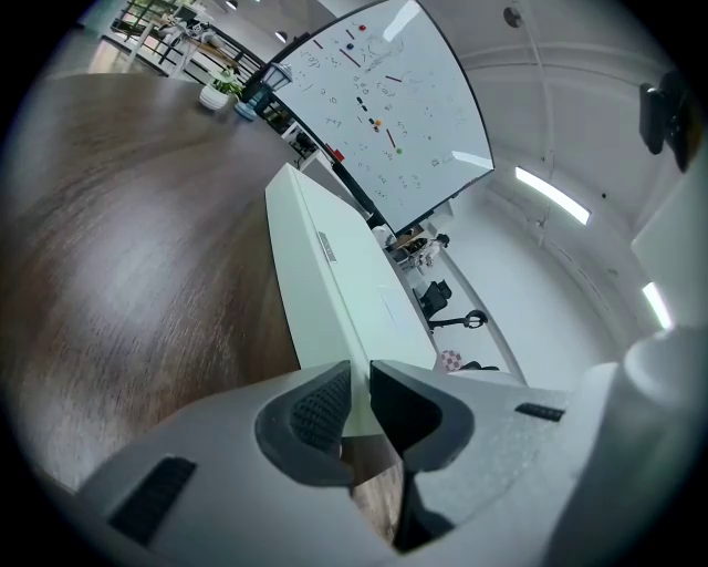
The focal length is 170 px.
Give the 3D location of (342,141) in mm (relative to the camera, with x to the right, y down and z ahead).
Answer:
(-73, -689, 691)

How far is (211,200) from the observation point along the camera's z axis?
129mm

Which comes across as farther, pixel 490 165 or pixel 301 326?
pixel 490 165

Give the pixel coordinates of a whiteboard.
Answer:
[387, 112]

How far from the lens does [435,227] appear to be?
3.75 meters

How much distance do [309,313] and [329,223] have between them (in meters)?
0.11

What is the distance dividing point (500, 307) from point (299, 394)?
3.39 meters

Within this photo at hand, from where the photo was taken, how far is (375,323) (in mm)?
145

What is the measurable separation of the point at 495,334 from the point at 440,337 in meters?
0.95

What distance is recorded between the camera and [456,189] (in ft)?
3.11

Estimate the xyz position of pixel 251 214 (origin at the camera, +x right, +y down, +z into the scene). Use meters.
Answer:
(-0.125, -0.077, 0.172)

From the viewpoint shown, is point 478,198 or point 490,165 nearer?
point 490,165

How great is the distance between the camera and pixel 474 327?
123.7 centimetres

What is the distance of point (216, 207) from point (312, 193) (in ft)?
0.38

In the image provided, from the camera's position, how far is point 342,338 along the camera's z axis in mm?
122

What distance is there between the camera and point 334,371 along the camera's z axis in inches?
3.72

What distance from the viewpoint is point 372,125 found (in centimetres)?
65.0

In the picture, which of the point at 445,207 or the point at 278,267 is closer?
the point at 278,267
